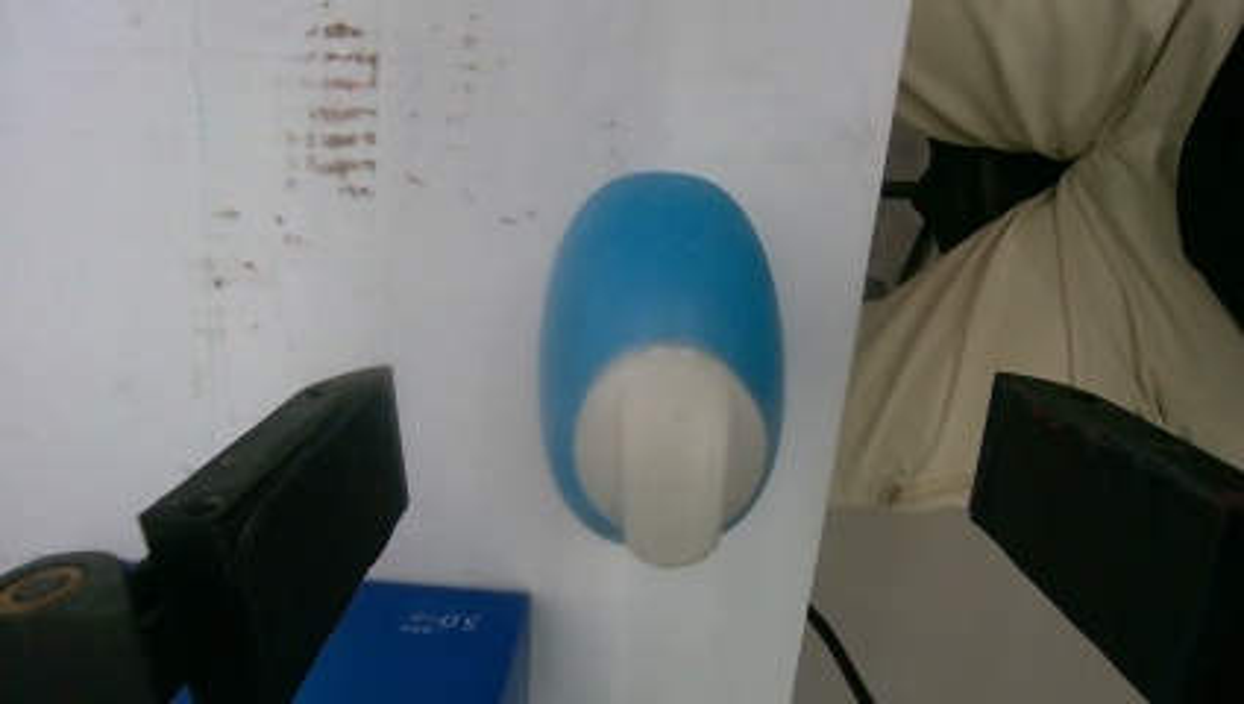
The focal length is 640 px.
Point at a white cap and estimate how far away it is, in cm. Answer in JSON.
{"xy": [670, 441], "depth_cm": 10.1}
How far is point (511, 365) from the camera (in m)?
0.297
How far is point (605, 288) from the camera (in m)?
0.123
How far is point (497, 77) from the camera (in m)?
0.273
